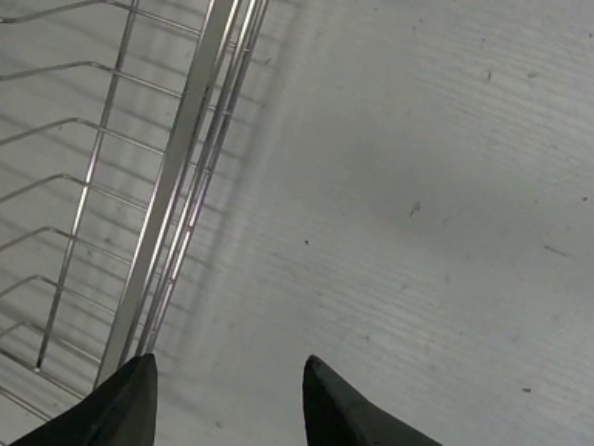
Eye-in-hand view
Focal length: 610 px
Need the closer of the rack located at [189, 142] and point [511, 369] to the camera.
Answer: The rack located at [189, 142] is closest.
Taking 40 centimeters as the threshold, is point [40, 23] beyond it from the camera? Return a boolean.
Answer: false
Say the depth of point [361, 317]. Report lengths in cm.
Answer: About 30.3 centimeters from the camera.
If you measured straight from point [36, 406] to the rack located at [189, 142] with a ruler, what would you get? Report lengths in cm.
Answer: ~25.3 centimeters
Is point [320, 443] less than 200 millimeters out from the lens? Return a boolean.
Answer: true
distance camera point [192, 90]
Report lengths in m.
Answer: 0.199 meters.
